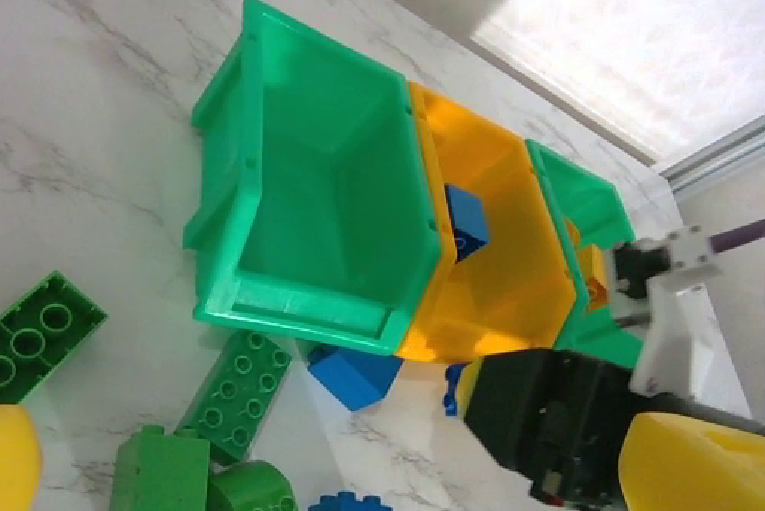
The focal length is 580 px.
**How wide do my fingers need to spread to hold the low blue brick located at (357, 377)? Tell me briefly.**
About 4.6 cm across.

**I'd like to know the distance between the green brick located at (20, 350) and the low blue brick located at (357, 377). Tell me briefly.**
Just about 16.8 cm.

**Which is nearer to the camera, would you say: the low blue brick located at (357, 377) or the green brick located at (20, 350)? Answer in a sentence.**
The green brick is nearer.

